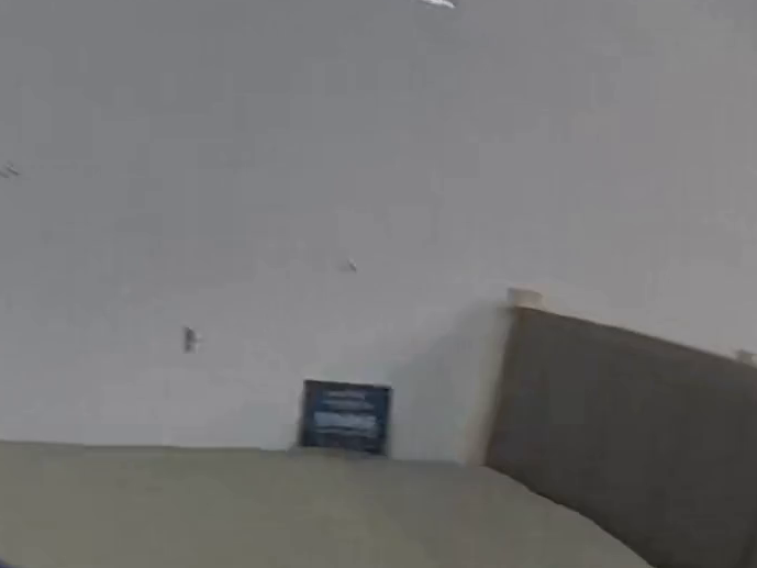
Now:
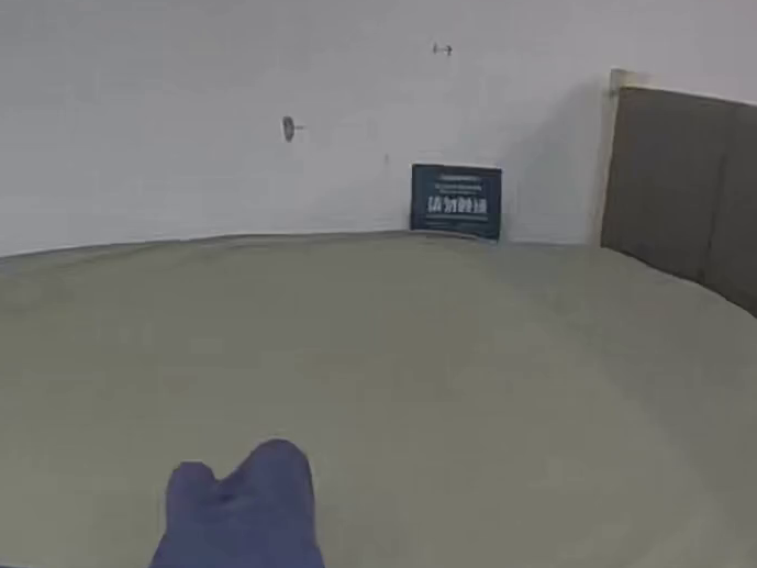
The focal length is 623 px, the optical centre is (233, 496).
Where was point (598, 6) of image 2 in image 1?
[499, 223]
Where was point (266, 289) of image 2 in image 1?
[147, 520]
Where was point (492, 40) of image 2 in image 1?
[394, 259]
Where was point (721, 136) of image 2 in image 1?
[606, 362]
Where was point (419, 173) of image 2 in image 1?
[310, 388]
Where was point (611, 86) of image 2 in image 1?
[505, 305]
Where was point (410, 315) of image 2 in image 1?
[284, 560]
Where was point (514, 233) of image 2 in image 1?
[400, 451]
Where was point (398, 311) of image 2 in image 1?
[273, 554]
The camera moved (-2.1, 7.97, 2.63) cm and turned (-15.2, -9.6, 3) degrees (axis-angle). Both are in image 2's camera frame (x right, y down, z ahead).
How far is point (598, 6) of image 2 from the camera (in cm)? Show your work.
In image 1: (499, 223)
Lens distortion: too large to triangulate
Depth: about 78.3 cm
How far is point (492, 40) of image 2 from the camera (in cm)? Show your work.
In image 1: (394, 259)
Lens distortion: too large to triangulate
Depth: about 84.9 cm
